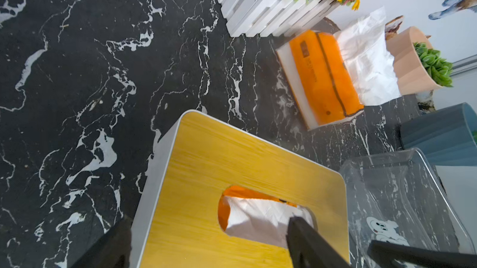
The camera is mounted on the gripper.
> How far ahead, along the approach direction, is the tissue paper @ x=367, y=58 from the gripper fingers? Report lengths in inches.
10.0 inches forward.
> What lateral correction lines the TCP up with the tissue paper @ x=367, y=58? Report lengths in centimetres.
Around 24.6 centimetres to the right.
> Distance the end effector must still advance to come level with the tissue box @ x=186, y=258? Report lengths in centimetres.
I'd say 1.7 centimetres.
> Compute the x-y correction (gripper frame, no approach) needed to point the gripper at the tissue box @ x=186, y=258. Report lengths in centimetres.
Move 1.8 centimetres to the left and 5.3 centimetres down.
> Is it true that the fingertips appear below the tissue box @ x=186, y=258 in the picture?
No.
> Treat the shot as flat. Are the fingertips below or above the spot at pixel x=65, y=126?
In the shot, the fingertips are below the spot at pixel x=65, y=126.
